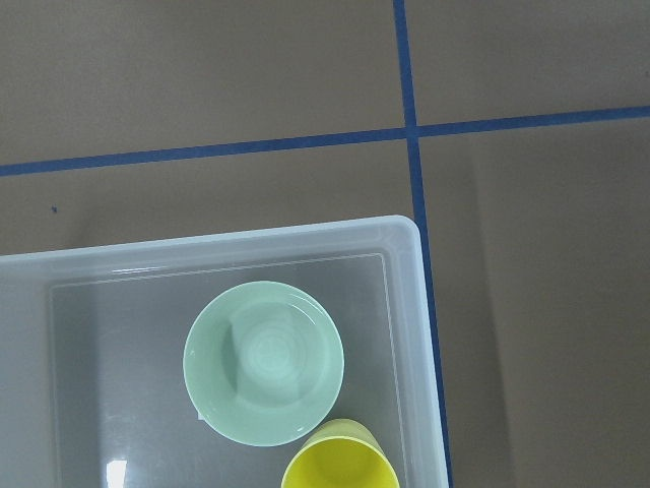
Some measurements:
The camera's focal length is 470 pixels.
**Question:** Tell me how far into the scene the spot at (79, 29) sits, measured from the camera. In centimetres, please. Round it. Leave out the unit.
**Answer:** 42

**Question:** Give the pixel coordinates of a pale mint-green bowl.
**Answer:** (262, 362)

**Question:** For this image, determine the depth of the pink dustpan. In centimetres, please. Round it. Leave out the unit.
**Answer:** Pink dustpan not visible

